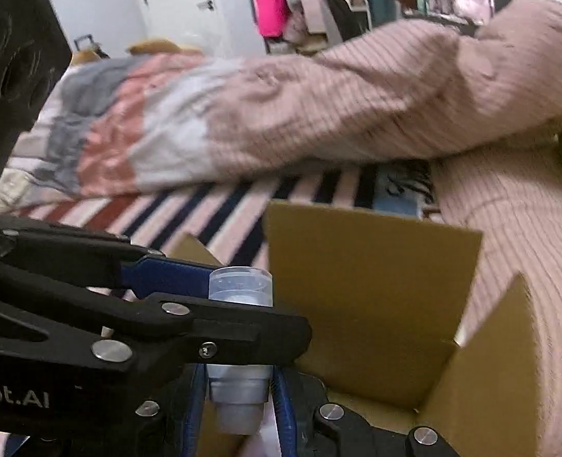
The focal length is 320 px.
Q: So how far away from us is the point at <292, 156> in this picture? [meters]
A: The z-distance from the camera to the point at <292, 156> is 0.47 meters.
Q: Estimate how far from the lens the point at <489, 234> is. [meters]
A: The point at <489, 234> lies at roughly 0.31 meters from the camera.
Q: Estimate the distance between the camera and the point at <223, 307>. [meters]
A: The distance from the camera to the point at <223, 307> is 0.08 meters.
Q: Depth reading at the point at <232, 276>? [meters]
A: Along the camera's viewing axis, the point at <232, 276> is 0.11 meters out.
Q: Guess how far the point at <75, 251> is from the lens. [meters]
A: From where the picture was taken, the point at <75, 251> is about 0.10 meters away.
Q: how far the point at <131, 175> from the point at <292, 156>
[meters]
A: The vector from the point at <131, 175> to the point at <292, 156> has a length of 0.30 meters.
Q: Please verify whether the lens is less than 1.1 meters from the point at <131, 175>. Answer yes or no.
A: yes
